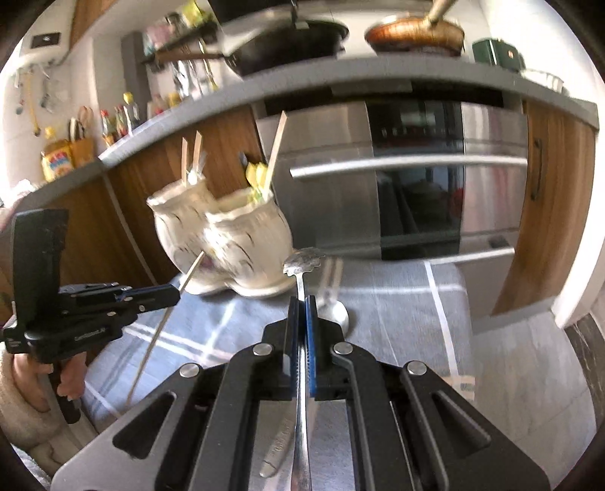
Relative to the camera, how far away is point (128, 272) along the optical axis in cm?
55.1

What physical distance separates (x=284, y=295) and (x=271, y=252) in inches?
2.58

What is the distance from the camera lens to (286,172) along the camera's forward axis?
0.424 m

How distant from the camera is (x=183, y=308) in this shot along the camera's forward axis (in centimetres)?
29.3

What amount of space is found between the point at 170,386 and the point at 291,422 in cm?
13.4

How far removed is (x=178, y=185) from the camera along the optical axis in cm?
28.8

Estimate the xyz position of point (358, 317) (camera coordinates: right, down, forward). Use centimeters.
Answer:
(6.0, 7.2, 22.6)

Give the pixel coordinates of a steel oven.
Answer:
[416,170]

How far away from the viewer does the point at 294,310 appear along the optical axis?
0.343 ft

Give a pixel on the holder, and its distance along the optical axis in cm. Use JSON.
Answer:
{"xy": [226, 241], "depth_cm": 23.1}

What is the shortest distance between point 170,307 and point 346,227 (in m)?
0.367

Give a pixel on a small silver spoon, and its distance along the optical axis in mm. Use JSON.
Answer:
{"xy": [304, 260], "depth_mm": 150}

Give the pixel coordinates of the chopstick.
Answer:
[159, 328]

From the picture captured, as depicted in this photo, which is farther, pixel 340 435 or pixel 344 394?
pixel 340 435

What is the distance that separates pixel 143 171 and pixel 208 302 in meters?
0.397

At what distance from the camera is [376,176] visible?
15.86 inches

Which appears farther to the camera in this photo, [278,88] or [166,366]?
[278,88]

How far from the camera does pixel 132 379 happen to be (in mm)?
189

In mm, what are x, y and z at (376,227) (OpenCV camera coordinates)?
(156, -42, 458)

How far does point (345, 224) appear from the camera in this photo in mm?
465

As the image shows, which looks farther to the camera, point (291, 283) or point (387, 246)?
point (387, 246)
